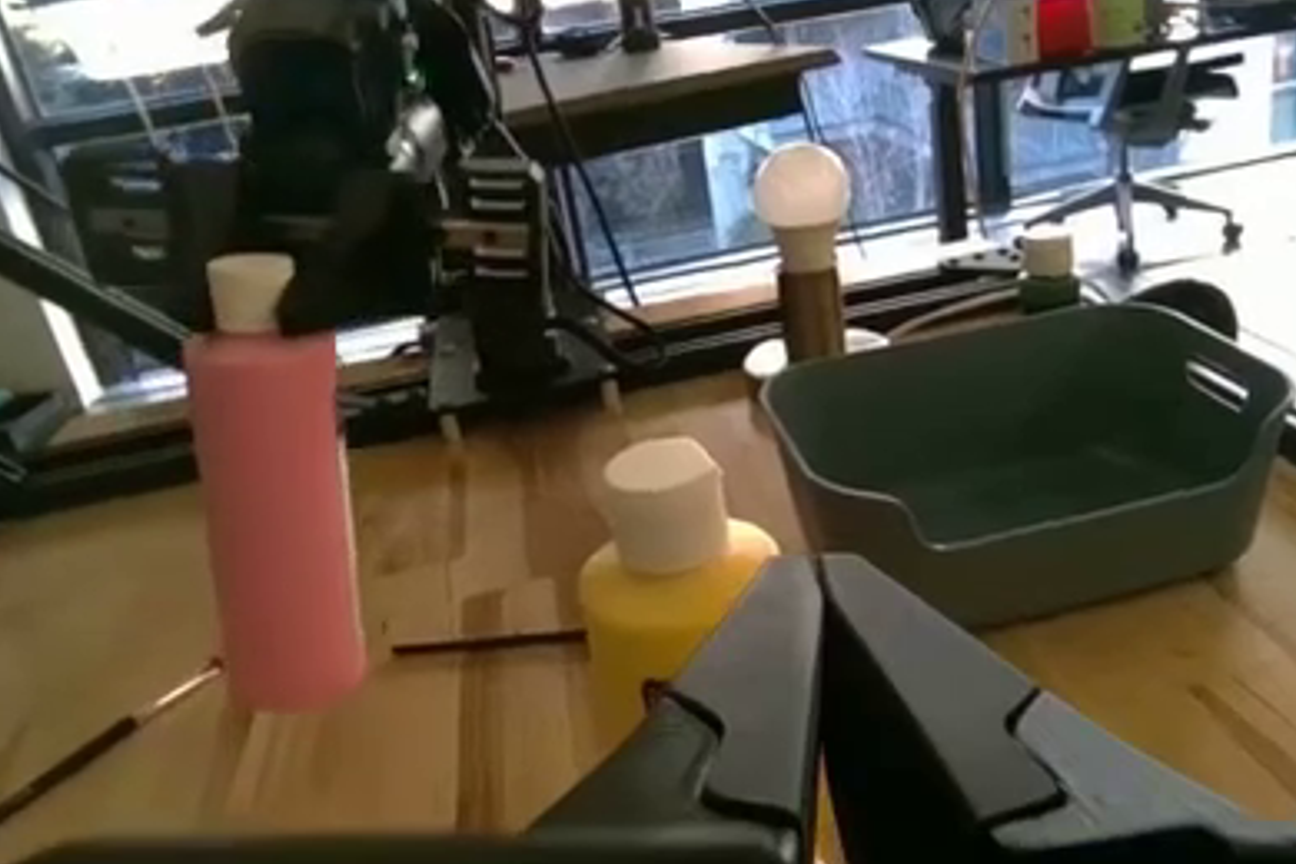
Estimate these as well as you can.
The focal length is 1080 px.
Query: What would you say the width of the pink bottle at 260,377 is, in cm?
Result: 4.6
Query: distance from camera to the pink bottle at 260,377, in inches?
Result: 14.1
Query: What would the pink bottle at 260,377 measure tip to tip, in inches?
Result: 6.5
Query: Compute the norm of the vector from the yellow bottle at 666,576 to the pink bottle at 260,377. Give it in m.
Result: 0.186
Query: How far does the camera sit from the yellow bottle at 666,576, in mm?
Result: 247
